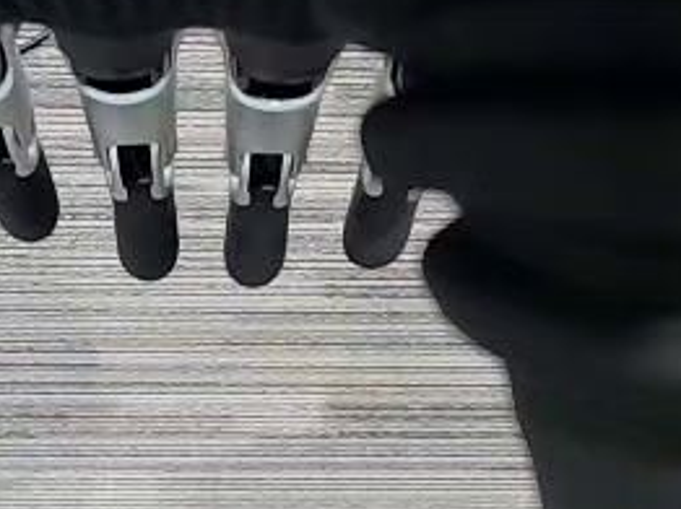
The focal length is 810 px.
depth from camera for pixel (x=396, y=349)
roughly 65.4 centimetres
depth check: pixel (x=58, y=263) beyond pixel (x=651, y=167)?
yes
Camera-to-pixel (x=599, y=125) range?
roughly 4.9 centimetres
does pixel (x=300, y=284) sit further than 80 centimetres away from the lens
no
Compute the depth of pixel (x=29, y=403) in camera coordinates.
roughly 57.7 centimetres
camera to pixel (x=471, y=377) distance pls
roughly 66.2 centimetres
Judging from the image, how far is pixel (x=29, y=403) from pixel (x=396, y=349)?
roughly 29.0 centimetres
